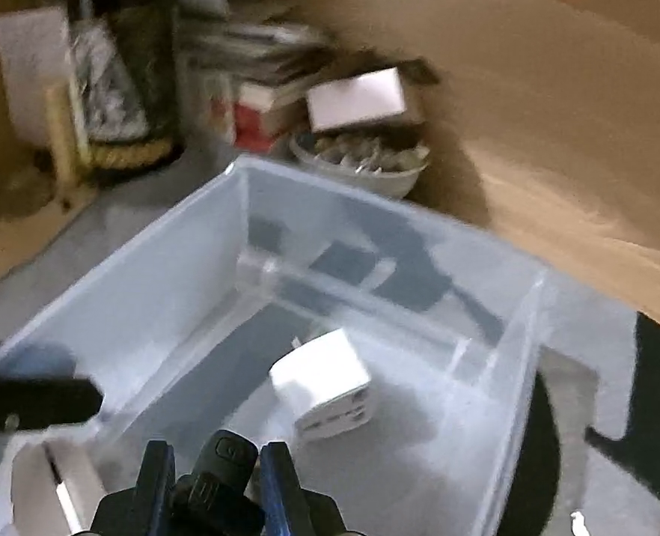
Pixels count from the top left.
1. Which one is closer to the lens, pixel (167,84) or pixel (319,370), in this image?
Pixel (319,370).
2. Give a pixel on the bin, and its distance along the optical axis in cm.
(517,388), 14 cm
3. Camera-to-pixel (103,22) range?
About 23 cm.
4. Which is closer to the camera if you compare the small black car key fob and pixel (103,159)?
The small black car key fob.
